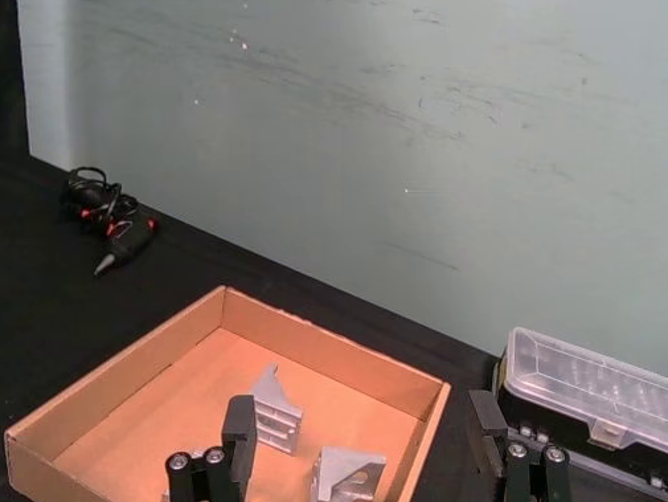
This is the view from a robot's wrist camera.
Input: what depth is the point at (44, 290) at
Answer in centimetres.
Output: 44.4 centimetres
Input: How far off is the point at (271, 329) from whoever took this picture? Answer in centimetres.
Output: 43.2 centimetres
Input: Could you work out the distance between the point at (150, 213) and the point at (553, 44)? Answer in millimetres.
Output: 530 millimetres
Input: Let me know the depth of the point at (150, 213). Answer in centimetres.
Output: 60.8 centimetres
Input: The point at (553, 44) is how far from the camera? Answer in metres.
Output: 0.635 metres
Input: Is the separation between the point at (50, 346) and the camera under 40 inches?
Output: yes
